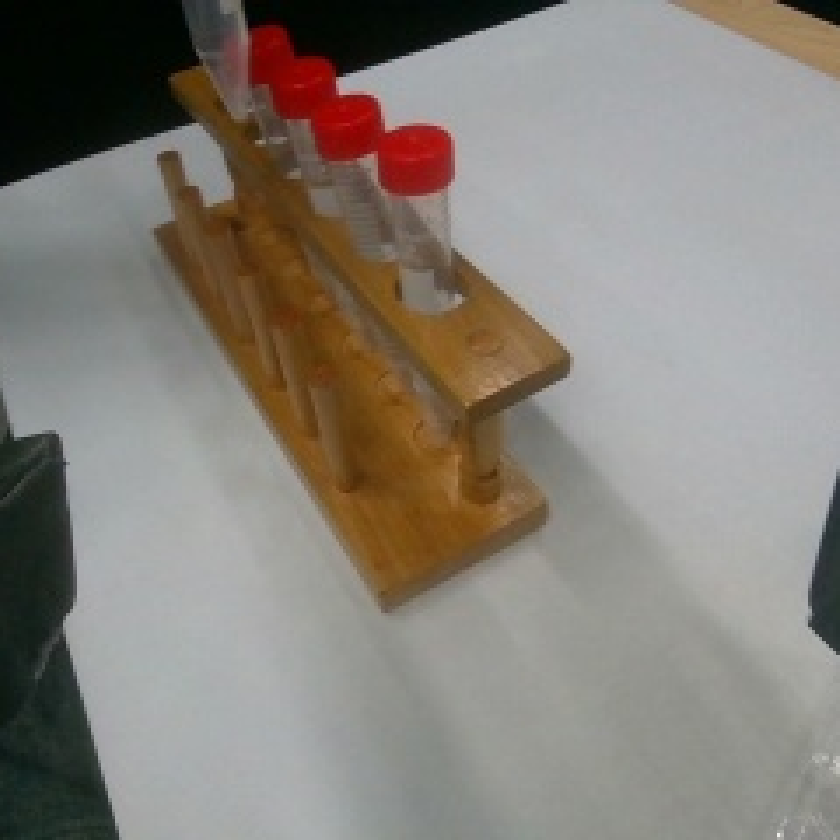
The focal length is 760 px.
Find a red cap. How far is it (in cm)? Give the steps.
Pixel: (418, 162)
Endpoints: (379, 159), (453, 159)
Apparent span = 453 - 379 = 74 px
True span: about 1.9 cm
Depth = focal length * true span / apparent span = 760 * 1.9 / 74 = 19.5 cm
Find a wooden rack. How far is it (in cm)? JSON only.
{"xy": [428, 498], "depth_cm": 26.7}
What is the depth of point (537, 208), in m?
0.397
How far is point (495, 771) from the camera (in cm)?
22.0
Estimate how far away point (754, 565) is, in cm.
25.5
